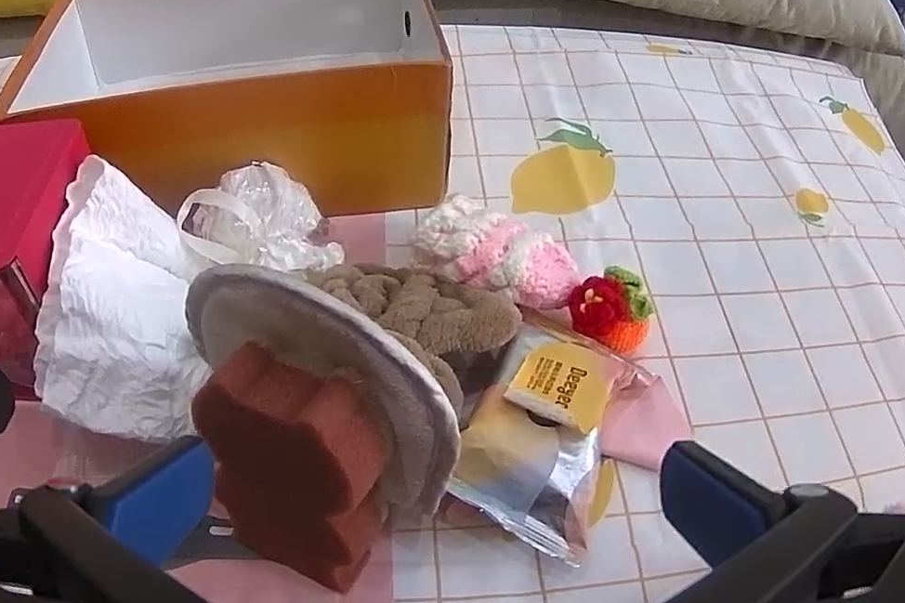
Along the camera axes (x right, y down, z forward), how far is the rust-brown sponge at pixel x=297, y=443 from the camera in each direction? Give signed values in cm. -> [-5.0, 5.7, 23.4]
